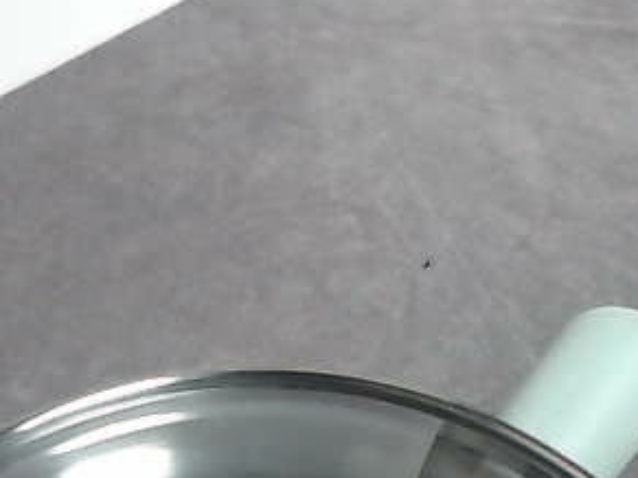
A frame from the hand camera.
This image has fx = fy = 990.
Query: What is the distance between the camera and the point at <511, 248>? Report lengths in inches.
Result: The camera is 19 in from the point at <511, 248>.
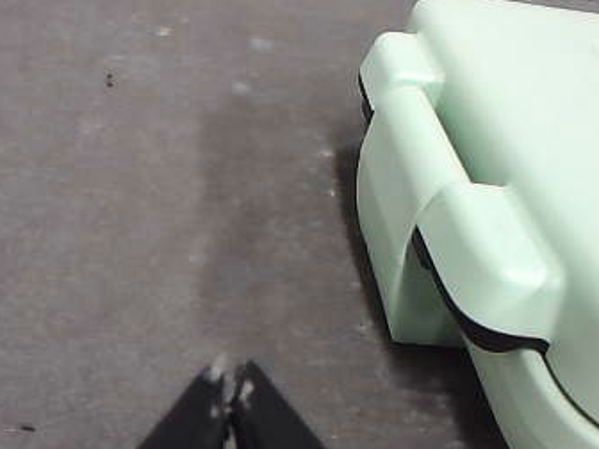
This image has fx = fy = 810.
Query: What is the distance between the camera and the point at <38, 141>? Report lengths in inches.
Result: The camera is 15 in from the point at <38, 141>.
